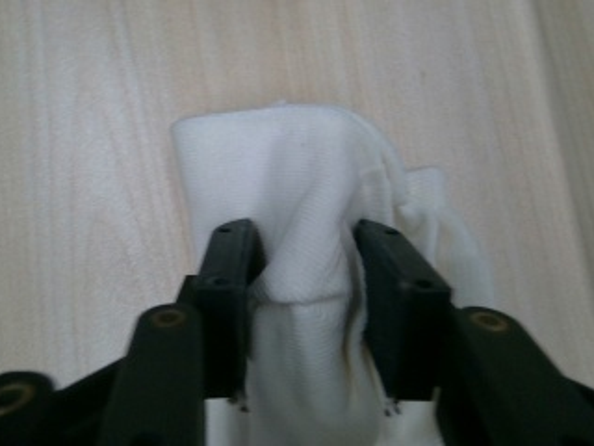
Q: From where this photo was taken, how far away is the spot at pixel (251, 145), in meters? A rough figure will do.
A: 0.09 m
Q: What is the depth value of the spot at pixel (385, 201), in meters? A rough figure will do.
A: 0.10 m
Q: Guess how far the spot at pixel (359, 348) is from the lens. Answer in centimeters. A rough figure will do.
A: 9 cm
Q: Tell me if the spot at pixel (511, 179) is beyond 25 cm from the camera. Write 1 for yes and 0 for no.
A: 0
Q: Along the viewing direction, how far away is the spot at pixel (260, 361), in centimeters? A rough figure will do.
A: 8 cm
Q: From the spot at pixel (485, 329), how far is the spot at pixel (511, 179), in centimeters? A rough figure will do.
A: 7 cm
